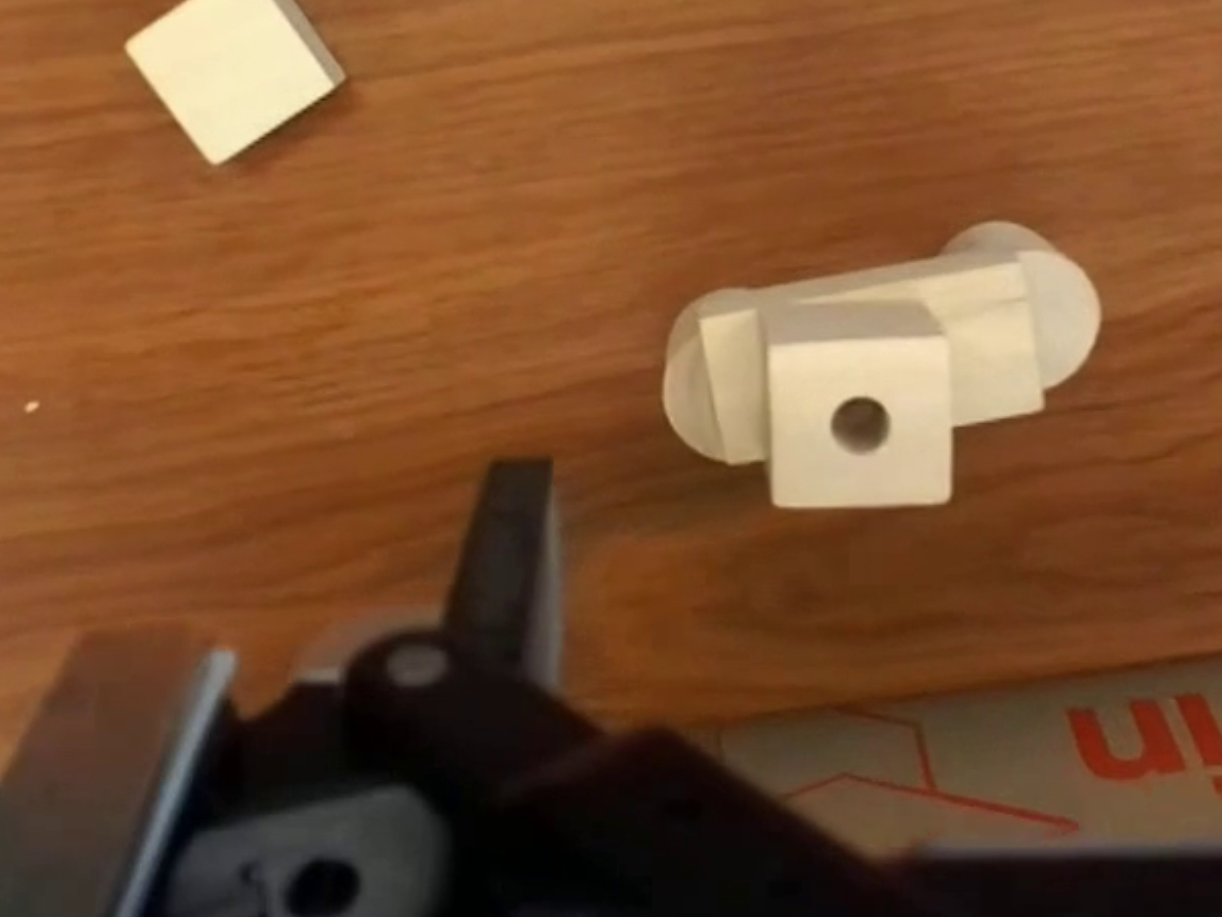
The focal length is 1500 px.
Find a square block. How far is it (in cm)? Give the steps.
Position in the image: (230, 54)
Opposite edges: (168, 108), (303, 15)
Size in pixels = √((303 − 168)² + (108 − 15)²) = 164 px
Actual size ≈ 3.3 cm
Depth = focal length × actual size ÷ size in pixels = 1500 × 3.3 ÷ 164 = 30.2 cm
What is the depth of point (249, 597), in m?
0.339
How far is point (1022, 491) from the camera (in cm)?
33.0
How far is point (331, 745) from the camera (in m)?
0.111
